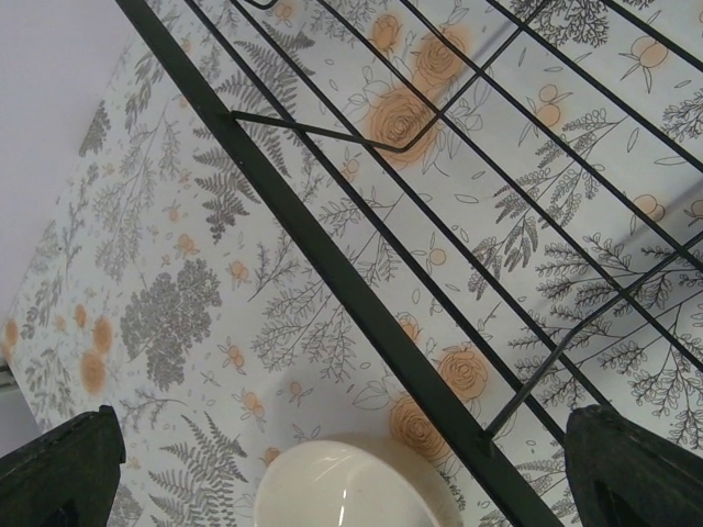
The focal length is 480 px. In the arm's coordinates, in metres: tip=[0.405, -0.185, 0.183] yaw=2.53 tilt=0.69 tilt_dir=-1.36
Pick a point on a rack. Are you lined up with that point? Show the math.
Rack: pixel (470, 438)
Where the gripper would land if lowered straight down: (519, 331)
Gap right in the image ≈ 0.021 m (measured in the arm's xy plane; from this camera angle, the point appears left of the landing spot)
Gap up in the image ≈ -0.004 m
Image right, in the arm's axes = (cos(yaw), sin(yaw)) = (cos(2.53), sin(2.53)) = (-0.819, 0.574)
Image up, in the arm's axes = (-sin(yaw), cos(yaw)) = (-0.574, -0.819)
Move = gap right × image right + gap up × image up = 0.021 × (-0.819, 0.574) + (-0.004) × (-0.574, -0.819) = (-0.015, 0.015) m
Target = tip + move = (0.405, -0.185) + (-0.015, 0.015) = (0.390, -0.170) m
Distance to move = √((-0.015)² + 0.015²) = 0.021 m
Lined up (within 0.02 m)? 0.021 ≥ 0.02, so no
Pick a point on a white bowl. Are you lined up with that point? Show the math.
White bowl: pixel (357, 482)
Where the gripper would land if lowered straight down: (519, 331)
Gap right in the image ≈ -0.089 m
Gap up in the image ≈ -0.093 m
Image right, in the arm's axes = (cos(yaw), sin(yaw)) = (cos(2.53), sin(2.53)) = (-0.819, 0.574)
Image up, in the arm's axes = (-sin(yaw), cos(yaw)) = (-0.574, -0.819)
Move = gap right × image right + gap up × image up = -0.089 × (-0.819, 0.574) + (-0.093) × (-0.574, -0.819) = (0.126, 0.025) m
Target = tip + move = (0.405, -0.185) + (0.126, 0.025) = (0.531, -0.160) m
Distance to move = √(0.126² + 0.025²) = 0.128 m
Lined up (within 0.02 m)? 0.128 ≥ 0.02, so no
